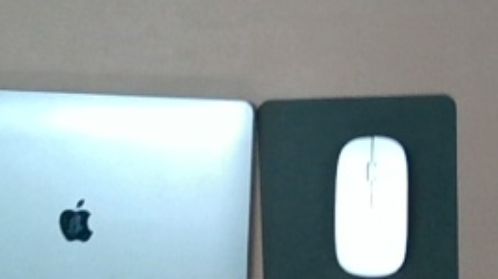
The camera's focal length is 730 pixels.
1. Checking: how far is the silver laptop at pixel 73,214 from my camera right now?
around 62.2 centimeters
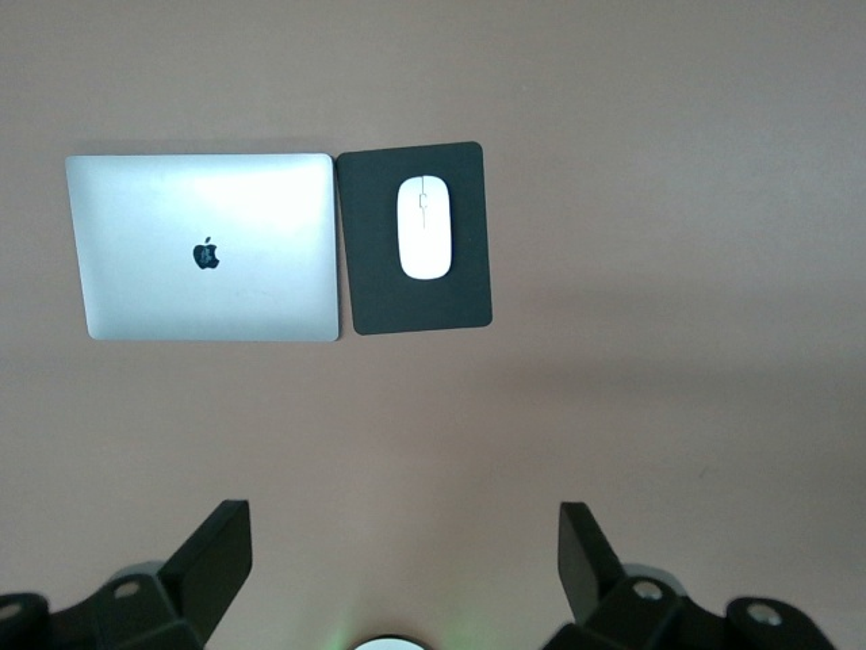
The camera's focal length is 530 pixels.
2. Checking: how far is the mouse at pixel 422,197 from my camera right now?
around 57.8 centimeters
